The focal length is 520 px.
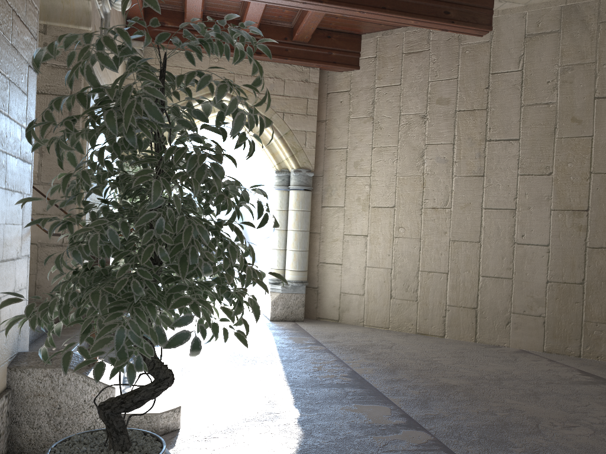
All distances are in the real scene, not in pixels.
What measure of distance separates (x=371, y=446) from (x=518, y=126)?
3833 mm

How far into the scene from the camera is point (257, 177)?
780 centimetres

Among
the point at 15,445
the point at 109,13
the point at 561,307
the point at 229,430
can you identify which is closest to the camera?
the point at 15,445

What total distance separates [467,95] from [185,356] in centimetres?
378

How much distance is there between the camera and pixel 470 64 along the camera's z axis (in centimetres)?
536

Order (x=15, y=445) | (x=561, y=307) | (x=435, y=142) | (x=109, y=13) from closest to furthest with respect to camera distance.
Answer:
1. (x=15, y=445)
2. (x=109, y=13)
3. (x=561, y=307)
4. (x=435, y=142)

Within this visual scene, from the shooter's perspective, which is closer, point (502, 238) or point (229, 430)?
point (229, 430)

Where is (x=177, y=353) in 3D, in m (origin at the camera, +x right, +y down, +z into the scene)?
(-0.87, 0.72, 3.66)

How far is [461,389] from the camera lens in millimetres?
3552

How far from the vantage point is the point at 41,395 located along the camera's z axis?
2138 mm

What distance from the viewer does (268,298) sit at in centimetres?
612

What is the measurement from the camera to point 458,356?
4.62 metres

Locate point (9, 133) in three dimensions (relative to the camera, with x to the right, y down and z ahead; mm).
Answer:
(-1123, -450, 2003)

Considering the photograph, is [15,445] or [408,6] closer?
[15,445]

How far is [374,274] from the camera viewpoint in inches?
232

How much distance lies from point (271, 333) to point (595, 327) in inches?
119

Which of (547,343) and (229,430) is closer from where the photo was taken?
(229,430)

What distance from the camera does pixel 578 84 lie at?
4.85 metres

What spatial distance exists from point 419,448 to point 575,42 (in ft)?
13.8

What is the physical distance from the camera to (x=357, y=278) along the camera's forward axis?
6011 mm

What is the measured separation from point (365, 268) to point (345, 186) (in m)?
0.98

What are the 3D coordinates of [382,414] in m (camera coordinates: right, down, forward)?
(0.45, 0.92, 2.95)

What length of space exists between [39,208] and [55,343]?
1.11 m
